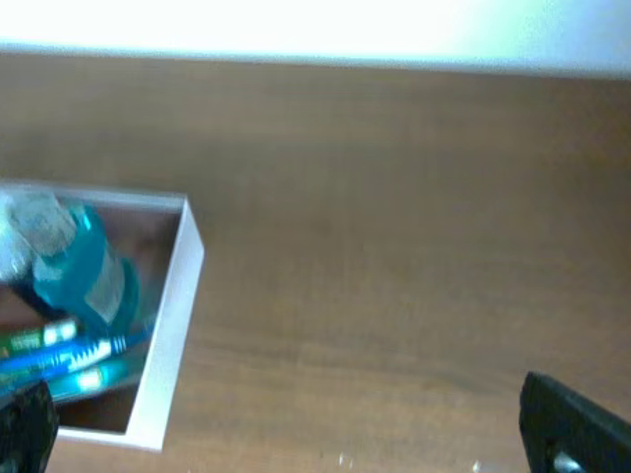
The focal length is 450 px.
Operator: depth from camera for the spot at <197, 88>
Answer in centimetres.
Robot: 57.8 centimetres or so.
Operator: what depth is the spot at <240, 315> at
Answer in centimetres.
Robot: Roughly 42.6 centimetres from the viewpoint.
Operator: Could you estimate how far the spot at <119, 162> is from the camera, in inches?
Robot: Somewhere near 20.1 inches.
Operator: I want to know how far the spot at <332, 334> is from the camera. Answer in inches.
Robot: Around 16.6 inches.
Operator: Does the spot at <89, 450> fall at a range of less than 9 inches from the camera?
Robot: no
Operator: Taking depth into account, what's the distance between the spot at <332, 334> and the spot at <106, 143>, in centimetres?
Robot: roughly 35.4 centimetres
